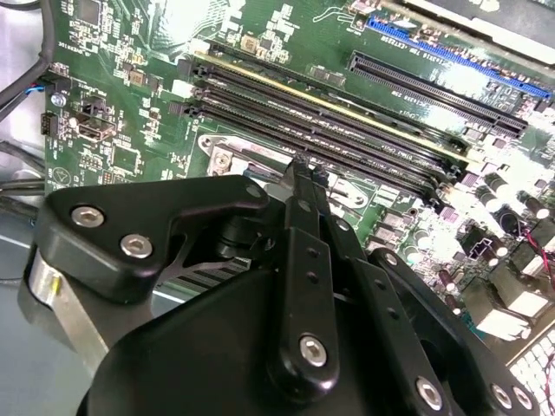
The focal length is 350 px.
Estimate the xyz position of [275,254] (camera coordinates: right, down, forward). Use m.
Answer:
(0.000, 0.013, 0.095)

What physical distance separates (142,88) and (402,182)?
15.0 centimetres

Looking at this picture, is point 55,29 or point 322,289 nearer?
point 322,289

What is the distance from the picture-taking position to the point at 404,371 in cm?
6.6

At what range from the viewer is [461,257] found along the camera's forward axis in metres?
0.210

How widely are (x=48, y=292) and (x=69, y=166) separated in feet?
0.553

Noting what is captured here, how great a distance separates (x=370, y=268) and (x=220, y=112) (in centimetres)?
12.0

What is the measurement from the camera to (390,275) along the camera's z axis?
110 mm

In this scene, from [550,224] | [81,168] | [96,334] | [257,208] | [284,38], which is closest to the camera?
[96,334]

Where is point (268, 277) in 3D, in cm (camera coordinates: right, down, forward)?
(-0.2, 1.8, 8.5)

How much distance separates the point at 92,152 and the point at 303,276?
0.595 ft

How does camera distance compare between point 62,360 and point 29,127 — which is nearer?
point 62,360

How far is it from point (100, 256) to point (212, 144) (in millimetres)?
136

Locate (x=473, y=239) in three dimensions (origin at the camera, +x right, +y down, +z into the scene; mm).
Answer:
(115, 19, 198)

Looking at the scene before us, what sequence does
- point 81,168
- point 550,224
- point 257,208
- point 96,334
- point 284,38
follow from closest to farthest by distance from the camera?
point 96,334
point 257,208
point 284,38
point 550,224
point 81,168

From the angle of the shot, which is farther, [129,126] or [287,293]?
[129,126]

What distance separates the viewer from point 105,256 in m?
0.066

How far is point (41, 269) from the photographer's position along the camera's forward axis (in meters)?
0.073

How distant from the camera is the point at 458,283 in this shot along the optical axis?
22.0cm

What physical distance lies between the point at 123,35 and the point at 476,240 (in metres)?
0.220

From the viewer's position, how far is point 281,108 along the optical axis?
179mm

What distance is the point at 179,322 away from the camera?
0.209 feet

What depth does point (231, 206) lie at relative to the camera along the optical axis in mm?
101
